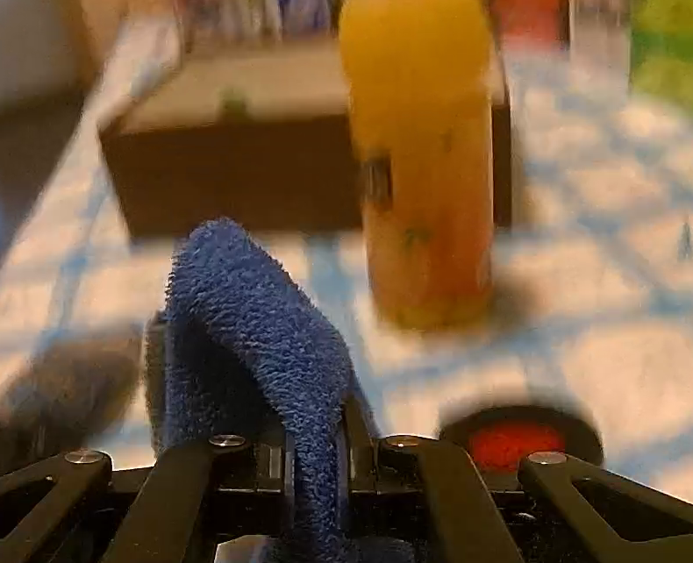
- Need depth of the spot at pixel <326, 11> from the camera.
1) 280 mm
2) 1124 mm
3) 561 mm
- 2)
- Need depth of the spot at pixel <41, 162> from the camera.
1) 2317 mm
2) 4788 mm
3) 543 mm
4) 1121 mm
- 1)
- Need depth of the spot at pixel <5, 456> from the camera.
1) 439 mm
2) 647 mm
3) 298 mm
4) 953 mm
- 3)
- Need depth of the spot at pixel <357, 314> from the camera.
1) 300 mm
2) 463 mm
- 2)
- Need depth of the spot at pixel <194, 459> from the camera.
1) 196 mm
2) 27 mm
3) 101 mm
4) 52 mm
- 3)
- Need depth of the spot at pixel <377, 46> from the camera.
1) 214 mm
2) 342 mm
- 2)
